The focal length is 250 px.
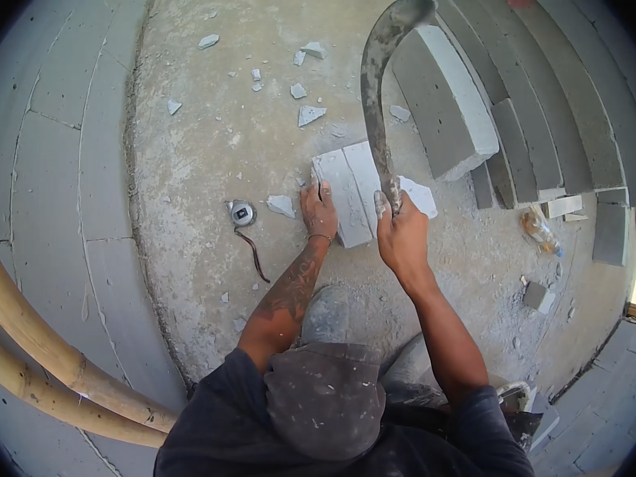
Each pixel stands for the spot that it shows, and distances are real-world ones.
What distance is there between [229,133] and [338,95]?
0.289 m

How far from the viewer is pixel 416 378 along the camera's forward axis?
476 mm

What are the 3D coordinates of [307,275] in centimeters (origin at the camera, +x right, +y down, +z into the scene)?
(-1.7, 6.2, 40.7)

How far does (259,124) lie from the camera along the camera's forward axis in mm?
545

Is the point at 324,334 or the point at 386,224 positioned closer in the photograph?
the point at 386,224

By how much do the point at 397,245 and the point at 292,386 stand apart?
0.677 feet

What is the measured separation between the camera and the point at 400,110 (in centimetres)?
53.2

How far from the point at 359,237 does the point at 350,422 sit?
370 mm

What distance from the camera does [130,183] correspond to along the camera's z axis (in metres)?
0.537

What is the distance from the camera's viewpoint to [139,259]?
0.542m

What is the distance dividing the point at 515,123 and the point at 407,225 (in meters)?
0.363

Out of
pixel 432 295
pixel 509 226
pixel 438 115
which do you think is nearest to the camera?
pixel 432 295

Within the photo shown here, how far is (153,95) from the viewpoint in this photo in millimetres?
537

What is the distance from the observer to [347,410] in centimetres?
15.3

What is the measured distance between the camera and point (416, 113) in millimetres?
514

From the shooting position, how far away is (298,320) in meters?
0.370

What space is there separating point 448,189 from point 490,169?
125mm

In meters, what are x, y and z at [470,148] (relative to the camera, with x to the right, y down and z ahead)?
(0.279, -0.168, 0.362)

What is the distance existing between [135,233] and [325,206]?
0.532 meters

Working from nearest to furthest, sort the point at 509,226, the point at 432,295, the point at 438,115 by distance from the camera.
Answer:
the point at 432,295 < the point at 438,115 < the point at 509,226

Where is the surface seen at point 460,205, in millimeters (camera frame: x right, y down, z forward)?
(362, -86, 543)

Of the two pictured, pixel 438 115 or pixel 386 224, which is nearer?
pixel 386 224
